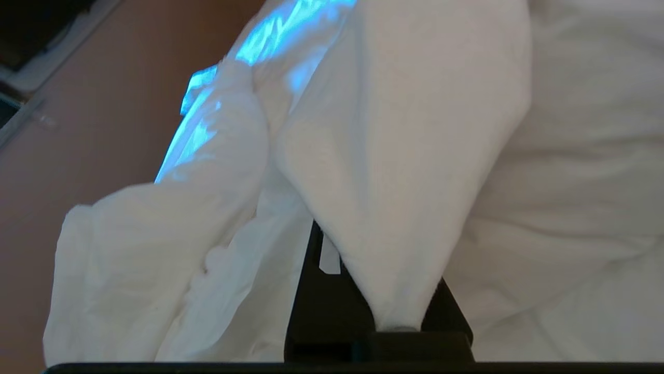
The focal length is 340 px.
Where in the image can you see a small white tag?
[330, 257]

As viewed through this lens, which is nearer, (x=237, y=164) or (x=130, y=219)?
(x=130, y=219)

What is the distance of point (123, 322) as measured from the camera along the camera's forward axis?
51.2cm

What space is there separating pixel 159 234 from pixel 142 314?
0.405 feet

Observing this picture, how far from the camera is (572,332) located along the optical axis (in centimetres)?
31.2

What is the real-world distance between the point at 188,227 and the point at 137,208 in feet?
0.34

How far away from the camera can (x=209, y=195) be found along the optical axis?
2.014 ft

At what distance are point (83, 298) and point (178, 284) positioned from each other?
146 millimetres

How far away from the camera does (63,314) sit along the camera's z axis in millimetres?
519

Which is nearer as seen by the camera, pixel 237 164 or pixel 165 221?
pixel 165 221

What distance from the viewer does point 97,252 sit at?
53.1 cm

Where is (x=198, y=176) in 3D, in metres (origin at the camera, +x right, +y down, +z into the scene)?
(-0.261, -0.024, 0.647)

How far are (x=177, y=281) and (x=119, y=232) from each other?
0.12m

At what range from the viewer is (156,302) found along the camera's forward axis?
0.52 meters

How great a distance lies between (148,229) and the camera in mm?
545

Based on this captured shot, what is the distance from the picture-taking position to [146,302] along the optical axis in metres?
0.52

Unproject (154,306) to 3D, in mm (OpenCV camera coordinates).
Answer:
(-279, 182, 520)
